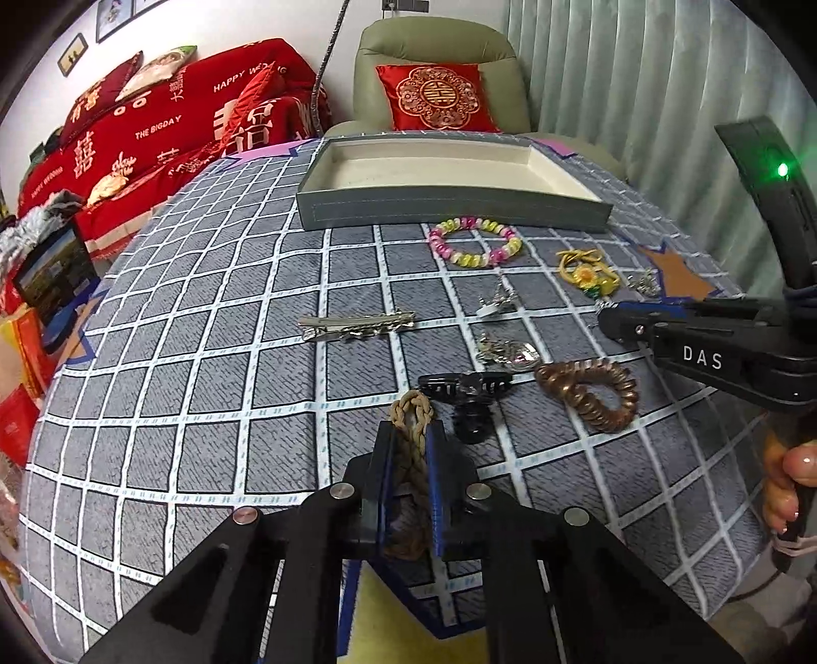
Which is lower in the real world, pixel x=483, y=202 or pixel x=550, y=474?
pixel x=550, y=474
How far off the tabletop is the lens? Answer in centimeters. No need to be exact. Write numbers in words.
thirteen centimetres
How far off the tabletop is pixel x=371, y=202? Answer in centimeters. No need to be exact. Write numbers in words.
two centimetres
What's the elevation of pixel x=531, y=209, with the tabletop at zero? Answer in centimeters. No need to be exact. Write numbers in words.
two centimetres
